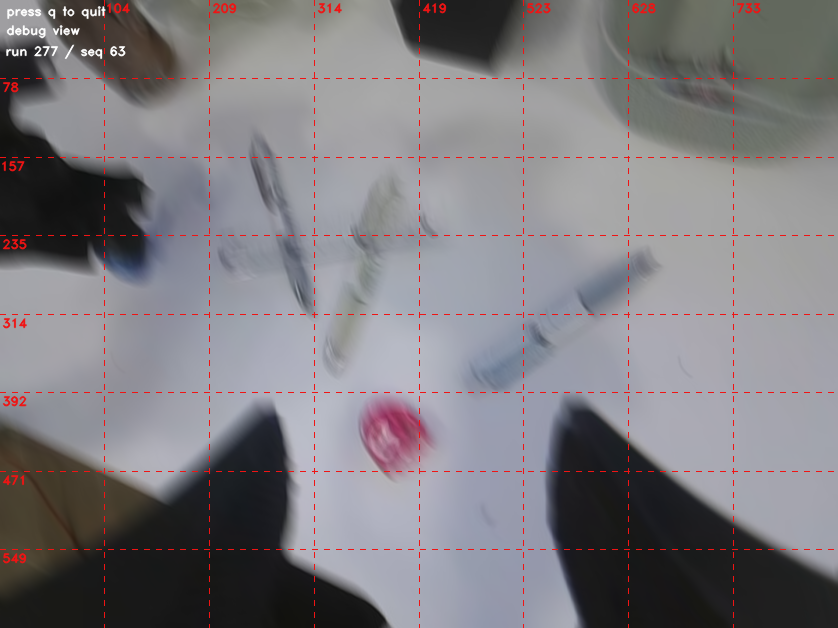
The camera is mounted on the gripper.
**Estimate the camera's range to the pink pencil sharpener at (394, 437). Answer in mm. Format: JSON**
{"value_mm": 404}

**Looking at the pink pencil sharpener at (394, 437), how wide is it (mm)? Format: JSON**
{"value_mm": 41}

